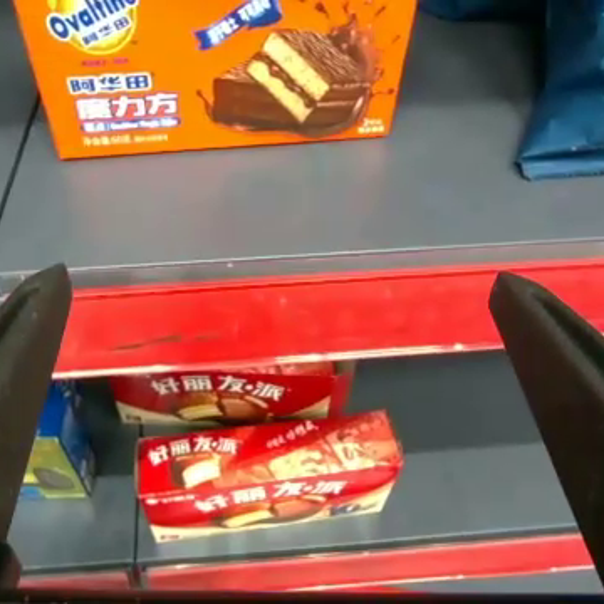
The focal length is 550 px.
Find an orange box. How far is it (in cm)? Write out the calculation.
Pixel: (213, 67)
Endpoints: (37, 80), (400, 80)
Size in pixels = 400 - 37 = 363 px
Physical size ≈ 17.8 cm
Depth = focal length · physical size / size in pixels = 550 · 17.8 / 363 = 27.0 cm
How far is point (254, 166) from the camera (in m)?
0.287
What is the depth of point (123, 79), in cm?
26.2
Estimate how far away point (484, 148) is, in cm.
29.8
